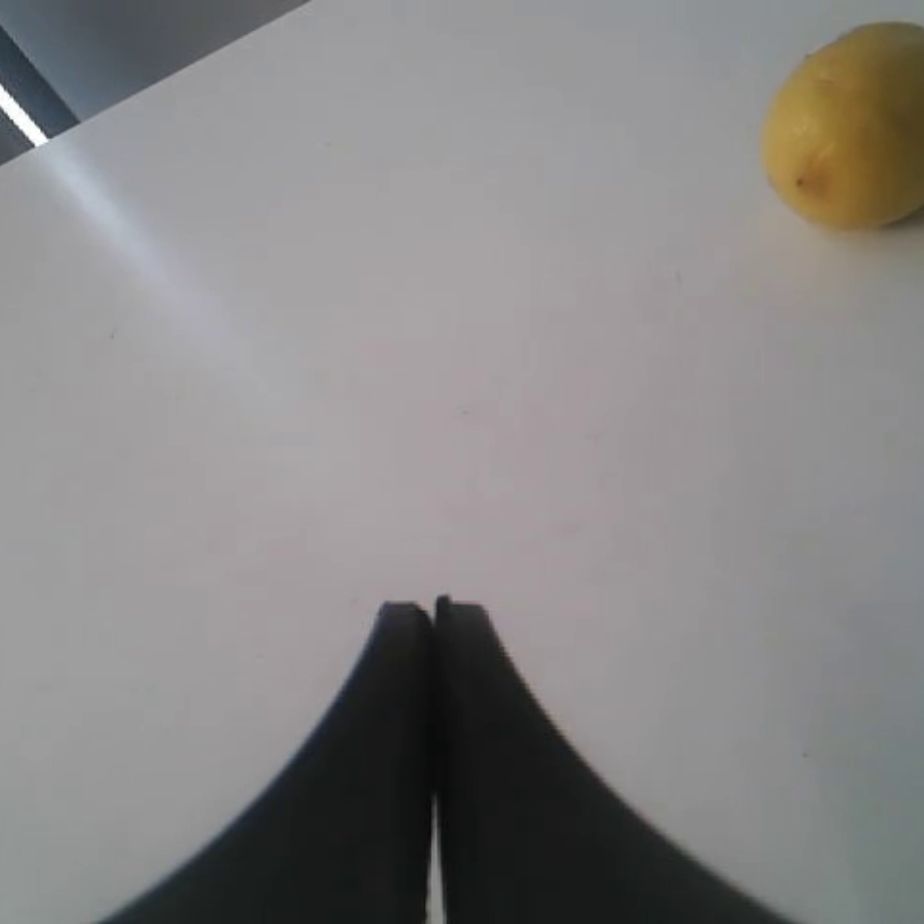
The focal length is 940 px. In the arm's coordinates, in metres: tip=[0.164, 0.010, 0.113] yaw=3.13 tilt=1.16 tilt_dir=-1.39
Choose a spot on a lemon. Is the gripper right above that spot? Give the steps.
Lemon: pixel (869, 126)
Going straight down, the gripper lands: below the picture
Gap right in the picture ≈ 0.101 m
Gap up in the picture ≈ 0.184 m
Picture right, in the arm's axes = (cos(yaw), sin(yaw)) = (cos(3.13), sin(3.13)) = (-1.000, 0.012)
Picture up, in the arm's axes = (-sin(yaw), cos(yaw)) = (-0.012, -1.000)
Move = gap right · picture right + gap up · picture up = 0.101 · (-1.000, 0.012) + 0.184 · (-0.012, -1.000) = (-0.103, -0.183) m
Target = tip + move = (0.164, 0.010) + (-0.103, -0.183) = (0.061, -0.173) m
Length of the move = √((-0.103)² + (-0.183)²) = 0.210 m
Lined up (within 0.02 m)? 0.210 ≥ 0.02, so no
